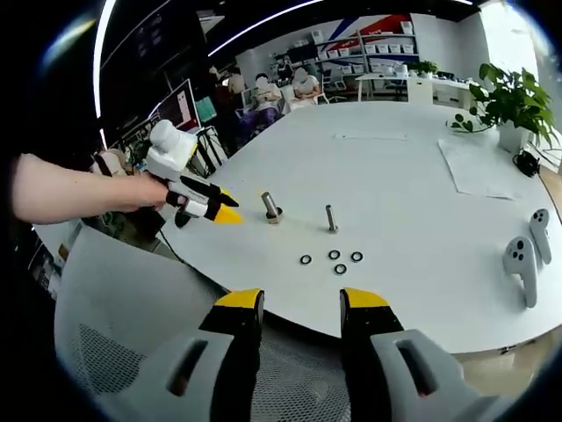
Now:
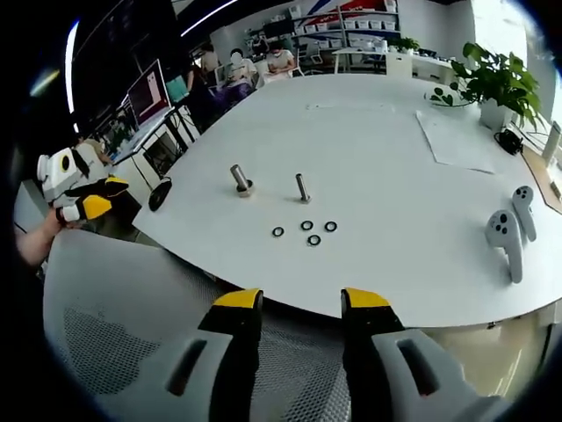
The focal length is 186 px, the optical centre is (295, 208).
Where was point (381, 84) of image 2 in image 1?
[404, 113]
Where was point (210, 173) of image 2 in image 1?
[239, 198]
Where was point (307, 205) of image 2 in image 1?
[335, 235]
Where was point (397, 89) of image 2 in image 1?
[419, 117]
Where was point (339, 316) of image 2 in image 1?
hidden
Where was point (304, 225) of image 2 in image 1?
[331, 254]
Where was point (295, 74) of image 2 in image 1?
[320, 100]
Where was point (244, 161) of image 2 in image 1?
[274, 188]
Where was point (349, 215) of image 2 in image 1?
[375, 246]
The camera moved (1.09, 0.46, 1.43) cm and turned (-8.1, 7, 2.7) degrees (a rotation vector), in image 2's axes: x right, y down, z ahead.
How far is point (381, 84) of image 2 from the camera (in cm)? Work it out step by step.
Same point in image 1: (404, 113)
Lens distortion: too large to triangulate
Depth by eye ≈ 66.1 cm
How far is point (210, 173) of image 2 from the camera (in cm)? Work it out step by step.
Same point in image 1: (239, 198)
Lens distortion: too large to triangulate
Depth by eye ≈ 46.3 cm
